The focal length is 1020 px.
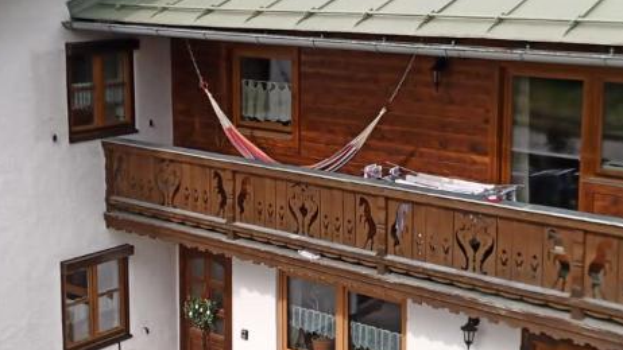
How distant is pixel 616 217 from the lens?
36.1 feet

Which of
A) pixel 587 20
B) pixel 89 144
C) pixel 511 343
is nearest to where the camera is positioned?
pixel 587 20

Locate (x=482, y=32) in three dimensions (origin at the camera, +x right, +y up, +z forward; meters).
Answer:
(1.87, 1.56, 11.04)

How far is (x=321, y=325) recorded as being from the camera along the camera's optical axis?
1487 cm

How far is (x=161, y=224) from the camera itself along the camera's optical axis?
1446 centimetres

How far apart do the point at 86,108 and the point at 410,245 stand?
565cm

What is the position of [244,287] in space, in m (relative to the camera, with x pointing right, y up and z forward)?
(-1.01, -1.71, 15.67)

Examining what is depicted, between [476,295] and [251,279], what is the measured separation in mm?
4924

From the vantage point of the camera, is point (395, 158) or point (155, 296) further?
point (155, 296)

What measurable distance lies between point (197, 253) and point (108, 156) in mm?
2271

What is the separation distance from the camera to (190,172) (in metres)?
14.0

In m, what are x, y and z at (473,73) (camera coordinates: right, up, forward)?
(2.01, 1.26, 12.50)

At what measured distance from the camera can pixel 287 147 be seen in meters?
14.7

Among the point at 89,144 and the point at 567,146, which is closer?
the point at 567,146

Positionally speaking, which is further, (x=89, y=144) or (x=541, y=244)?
(x=89, y=144)

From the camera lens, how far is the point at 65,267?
48.5 ft

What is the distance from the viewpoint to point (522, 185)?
40.6 ft

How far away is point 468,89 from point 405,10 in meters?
1.35

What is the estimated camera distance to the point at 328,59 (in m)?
14.0

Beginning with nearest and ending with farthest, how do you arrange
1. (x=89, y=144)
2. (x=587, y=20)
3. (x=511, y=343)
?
(x=587, y=20) → (x=511, y=343) → (x=89, y=144)

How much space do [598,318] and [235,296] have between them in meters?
6.70

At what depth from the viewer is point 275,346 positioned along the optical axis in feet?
50.6

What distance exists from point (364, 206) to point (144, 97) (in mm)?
4854
